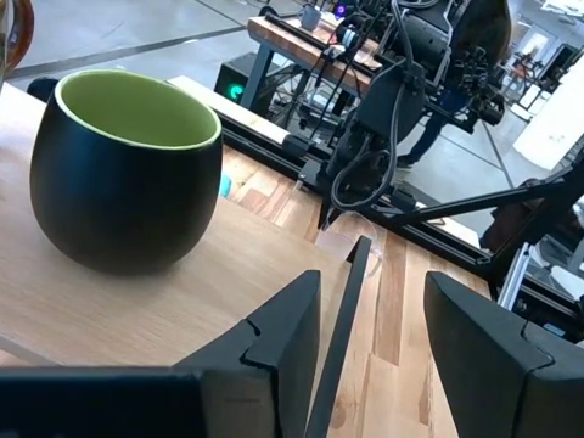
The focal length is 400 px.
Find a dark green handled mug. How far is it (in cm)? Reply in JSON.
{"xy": [125, 169], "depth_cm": 19.9}
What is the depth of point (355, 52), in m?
1.684
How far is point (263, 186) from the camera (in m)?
0.692
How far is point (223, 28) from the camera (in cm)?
444.1
